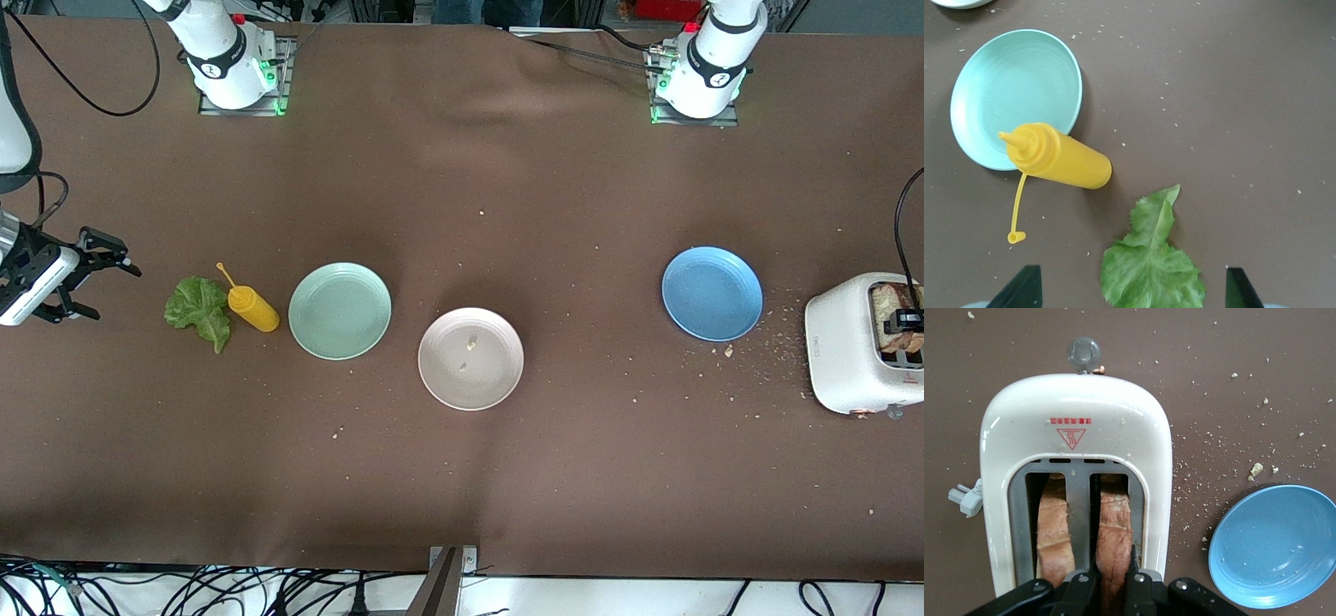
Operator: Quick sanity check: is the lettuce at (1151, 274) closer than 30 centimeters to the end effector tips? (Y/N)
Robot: Y
